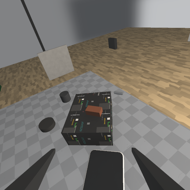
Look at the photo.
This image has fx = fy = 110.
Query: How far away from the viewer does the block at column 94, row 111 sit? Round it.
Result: Approximately 10 in.
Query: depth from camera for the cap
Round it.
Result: About 12 in from the camera.
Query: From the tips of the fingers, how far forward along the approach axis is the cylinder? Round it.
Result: Estimated 11 in.
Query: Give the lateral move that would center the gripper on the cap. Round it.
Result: Something like 5 in left.
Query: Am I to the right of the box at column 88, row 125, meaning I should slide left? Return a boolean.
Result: True
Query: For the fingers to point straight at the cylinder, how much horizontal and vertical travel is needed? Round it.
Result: Slide 4 in left and 1 in up.
